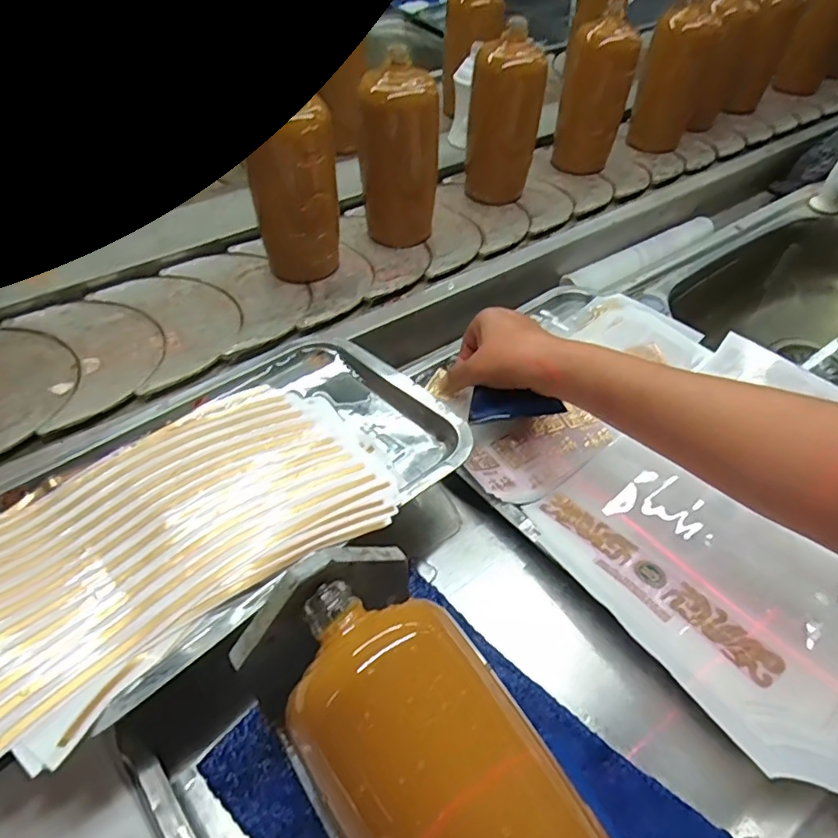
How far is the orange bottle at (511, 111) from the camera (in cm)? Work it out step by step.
Edges: (517, 16), (495, 205)
True size ≈ 23.0 cm
Size in the image = √((517 − 495)² + (205 − 16)²) = 190 px
Focal length ≈ 560 px
Depth = focal length × true size ÷ size in the image = 560 × 23.0 ÷ 190 = 67.8 cm
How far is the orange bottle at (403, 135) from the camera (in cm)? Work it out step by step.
Edges: (398, 45), (398, 248)
True size ≈ 21.9 cm
Size in the image = 248 − 45 = 203 px
Depth = focal length × true size ÷ size in the image = 560 × 21.9 ÷ 203 = 60.4 cm
